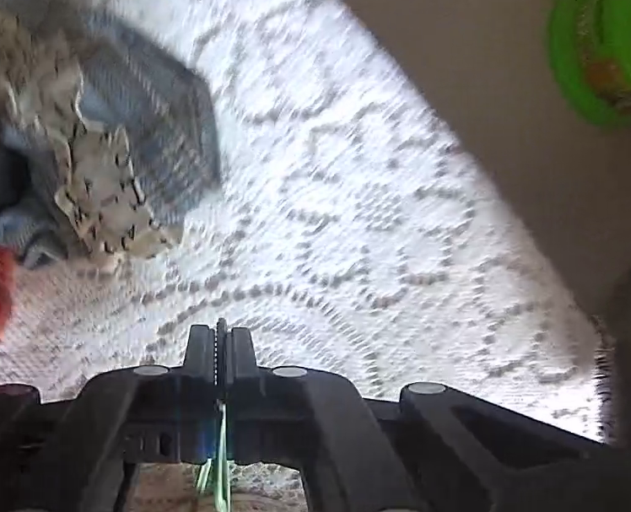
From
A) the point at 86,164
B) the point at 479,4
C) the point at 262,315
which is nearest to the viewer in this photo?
the point at 86,164

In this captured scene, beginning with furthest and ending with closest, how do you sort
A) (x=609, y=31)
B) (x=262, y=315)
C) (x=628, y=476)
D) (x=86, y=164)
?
1. (x=609, y=31)
2. (x=262, y=315)
3. (x=86, y=164)
4. (x=628, y=476)

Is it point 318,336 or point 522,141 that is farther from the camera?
point 522,141

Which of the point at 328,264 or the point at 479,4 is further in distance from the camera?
the point at 479,4

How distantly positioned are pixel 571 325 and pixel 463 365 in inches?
2.16

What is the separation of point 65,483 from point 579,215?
1.118ft

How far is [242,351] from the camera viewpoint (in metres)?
0.110

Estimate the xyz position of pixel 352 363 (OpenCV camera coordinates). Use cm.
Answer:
(1.4, 3.9, 22.6)

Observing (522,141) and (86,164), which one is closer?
(86,164)

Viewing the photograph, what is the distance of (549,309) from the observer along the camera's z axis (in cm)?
25.1

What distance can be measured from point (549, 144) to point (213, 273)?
0.224 m

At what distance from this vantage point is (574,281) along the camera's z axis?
13.57 inches

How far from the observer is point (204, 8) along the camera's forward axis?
0.212 meters

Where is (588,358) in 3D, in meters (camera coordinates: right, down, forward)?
(0.120, 0.046, 0.255)

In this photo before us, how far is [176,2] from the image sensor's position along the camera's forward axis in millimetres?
209

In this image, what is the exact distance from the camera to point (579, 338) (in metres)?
0.254

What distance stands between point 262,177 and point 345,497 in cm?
16.2

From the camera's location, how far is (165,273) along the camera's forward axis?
8.15 inches

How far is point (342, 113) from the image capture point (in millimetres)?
226

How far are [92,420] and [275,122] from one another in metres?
0.160

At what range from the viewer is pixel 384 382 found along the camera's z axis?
0.229 metres

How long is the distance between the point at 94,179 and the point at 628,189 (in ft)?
1.070

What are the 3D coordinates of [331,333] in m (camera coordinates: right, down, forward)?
(0.006, 0.028, 0.224)
